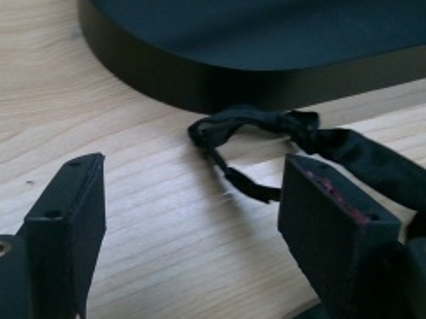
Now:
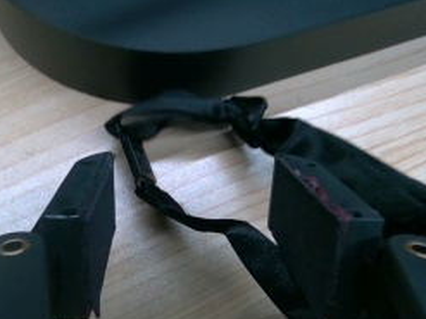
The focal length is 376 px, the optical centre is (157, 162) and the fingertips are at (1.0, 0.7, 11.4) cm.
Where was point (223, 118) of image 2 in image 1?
[284, 127]
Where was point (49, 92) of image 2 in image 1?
[132, 99]
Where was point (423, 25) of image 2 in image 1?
out of view
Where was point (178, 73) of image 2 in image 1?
[247, 88]
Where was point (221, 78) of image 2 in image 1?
[279, 96]
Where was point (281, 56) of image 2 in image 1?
[332, 79]
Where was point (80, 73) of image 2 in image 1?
[160, 84]
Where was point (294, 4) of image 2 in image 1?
[336, 39]
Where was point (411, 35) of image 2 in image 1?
out of view
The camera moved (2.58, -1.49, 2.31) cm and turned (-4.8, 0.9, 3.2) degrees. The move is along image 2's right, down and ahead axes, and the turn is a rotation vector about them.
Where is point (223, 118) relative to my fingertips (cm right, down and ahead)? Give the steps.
In image 1: (284, 127)
Lens distortion: small
Corrected for the turn = (284, 127) rotated by (4.8, -0.9, -3.2) degrees = (276, 88)
Parallax in x = 276 - 223 = 53 px
Pixels from centre = 276 - 157 = 119 px
Depth = (focal length · move right - pixels from centre · move ahead) / parallax = (376 · 2.58 - 119 · 2.31) / 53 = (970.08 - 274.89) / 53 = 695.19 / 53 = 13.1 cm
Right of the camera = (x - centre x) · depth / focal length = (223 - 157) · 13.1 / 376 = 2.3 cm
Down from the camera = (y - centre y) · depth / focal length = (118 - 162) · 13.1 / 376 = -1.5 cm
From the fingertips = (right, down, depth) - fingertips = (2.3, -1.5, 13.1) - (1.0, 0.7, 11.4) = (1.3, -2.2, 1.7) cm
Between the fingers? no
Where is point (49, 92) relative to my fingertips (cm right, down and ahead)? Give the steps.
In image 1: (132, 99)
Lens distortion: small
Corrected for the turn = (132, 99) rotated by (4.8, -0.9, -3.2) degrees = (121, 68)
Parallax in x = 121 - 49 = 72 px
Pixels from centre = 121 - 157 = -36 px
Depth = (focal length · move right - pixels from centre · move ahead) / parallax = (376 · 2.58 - (-36) · 2.31) / 72 = (970.08 - (-83.16)) / 72 = 1053.24 / 72 = 14.6 cm
Right of the camera = (x - centre x) · depth / focal length = (49 - 157) · 14.6 / 376 = -4.2 cm
Down from the camera = (y - centre y) · depth / focal length = (92 - 162) · 14.6 / 376 = -2.7 cm
From the fingertips = (right, down, depth) - fingertips = (-4.2, -2.7, 14.6) - (1.0, 0.7, 11.4) = (-5.2, -3.4, 3.2) cm
Between the fingers? no
